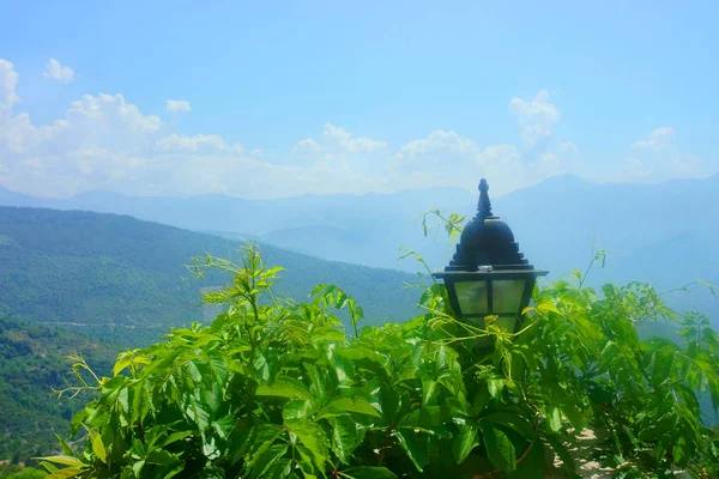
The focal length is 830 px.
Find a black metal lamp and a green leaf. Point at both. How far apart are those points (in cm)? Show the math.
Black metal lamp: at (489, 271), depth: about 174.4 cm
Green leaf: at (349, 407), depth: about 125.9 cm
Difference across the image: about 34.5 cm
Depth difference = 174.4 - 125.9 = 48.5 cm
Distance = sqrt(difference across the image^2 + depth difference^2) = sqrt(34.5^2 + 48.5^2) = 59.5 cm
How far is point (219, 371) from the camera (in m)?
1.295
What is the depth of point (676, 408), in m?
1.518
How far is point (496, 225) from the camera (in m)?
1.901
